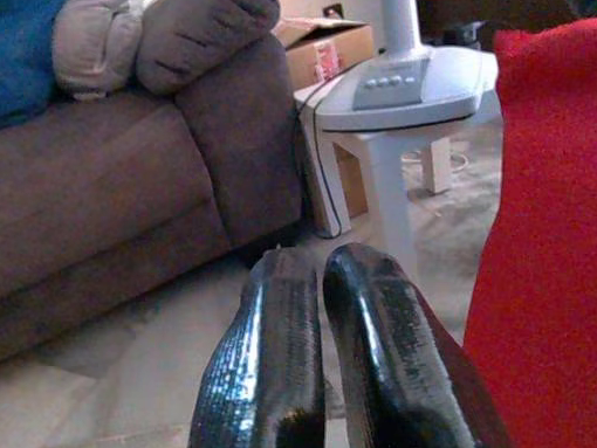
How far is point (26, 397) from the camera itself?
88.6cm

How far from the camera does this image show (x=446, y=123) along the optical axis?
0.668 meters

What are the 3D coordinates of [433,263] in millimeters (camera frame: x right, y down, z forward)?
(267, 80, 941)

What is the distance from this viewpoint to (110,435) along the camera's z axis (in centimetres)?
77.3

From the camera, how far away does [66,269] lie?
85.4 centimetres

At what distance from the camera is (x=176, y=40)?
790 millimetres

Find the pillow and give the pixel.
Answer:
(573, 259)

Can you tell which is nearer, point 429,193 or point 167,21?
point 167,21

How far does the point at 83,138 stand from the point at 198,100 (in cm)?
20.8

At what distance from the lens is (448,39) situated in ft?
2.836

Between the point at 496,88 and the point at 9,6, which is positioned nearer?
the point at 496,88

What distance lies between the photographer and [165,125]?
836 millimetres

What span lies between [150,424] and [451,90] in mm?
701

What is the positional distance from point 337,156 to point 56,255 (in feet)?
1.901

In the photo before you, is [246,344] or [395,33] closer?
[246,344]

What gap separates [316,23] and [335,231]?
443 mm

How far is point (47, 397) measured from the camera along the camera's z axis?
874 mm

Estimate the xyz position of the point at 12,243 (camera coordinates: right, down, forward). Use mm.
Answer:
(-485, 34, 785)
